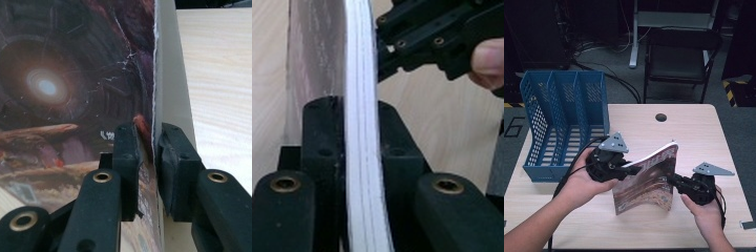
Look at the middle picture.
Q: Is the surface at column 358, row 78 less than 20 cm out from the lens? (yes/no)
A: yes
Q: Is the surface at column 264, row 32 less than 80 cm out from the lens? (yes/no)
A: yes
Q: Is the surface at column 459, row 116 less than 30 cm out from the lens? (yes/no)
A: no
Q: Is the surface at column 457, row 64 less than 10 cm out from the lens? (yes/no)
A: no
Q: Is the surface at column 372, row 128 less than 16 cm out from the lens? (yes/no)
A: yes
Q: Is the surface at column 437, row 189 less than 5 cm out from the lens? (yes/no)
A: no
